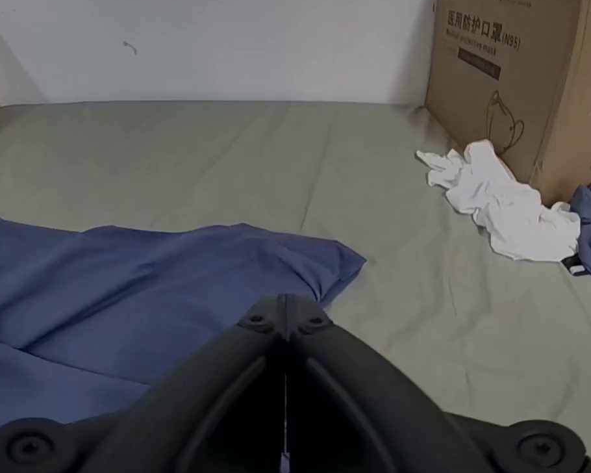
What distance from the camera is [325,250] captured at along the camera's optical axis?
47.0 centimetres

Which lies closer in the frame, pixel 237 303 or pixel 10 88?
pixel 237 303

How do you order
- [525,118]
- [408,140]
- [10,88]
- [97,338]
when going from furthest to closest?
[10,88] → [408,140] → [525,118] → [97,338]

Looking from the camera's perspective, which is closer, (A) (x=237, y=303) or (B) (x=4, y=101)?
(A) (x=237, y=303)

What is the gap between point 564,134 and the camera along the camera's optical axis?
0.499 meters

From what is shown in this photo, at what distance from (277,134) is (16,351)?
2.230 feet

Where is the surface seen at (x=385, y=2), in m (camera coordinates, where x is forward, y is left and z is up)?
(0.882, -0.266, 0.650)

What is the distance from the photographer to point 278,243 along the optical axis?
18.83 inches

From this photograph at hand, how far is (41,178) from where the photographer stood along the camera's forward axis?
2.056 ft

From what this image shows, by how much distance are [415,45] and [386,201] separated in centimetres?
63.7

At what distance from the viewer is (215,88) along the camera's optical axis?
1.031 metres

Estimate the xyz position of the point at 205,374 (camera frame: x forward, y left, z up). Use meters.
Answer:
(0.078, 0.019, -0.031)

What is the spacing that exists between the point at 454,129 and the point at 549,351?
2.186ft

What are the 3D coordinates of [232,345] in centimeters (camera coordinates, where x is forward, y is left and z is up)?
(8.9, 1.5, -2.7)

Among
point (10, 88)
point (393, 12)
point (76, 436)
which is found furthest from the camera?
point (10, 88)

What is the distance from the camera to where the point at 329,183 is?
0.665m

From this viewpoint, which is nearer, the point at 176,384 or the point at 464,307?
the point at 176,384

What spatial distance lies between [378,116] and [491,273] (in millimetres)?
615

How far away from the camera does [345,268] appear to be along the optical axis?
1.540ft

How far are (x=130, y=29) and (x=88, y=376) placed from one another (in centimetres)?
98.5

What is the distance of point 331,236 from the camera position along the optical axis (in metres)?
0.547

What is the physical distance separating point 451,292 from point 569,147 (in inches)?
13.65

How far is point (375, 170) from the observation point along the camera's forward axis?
711mm
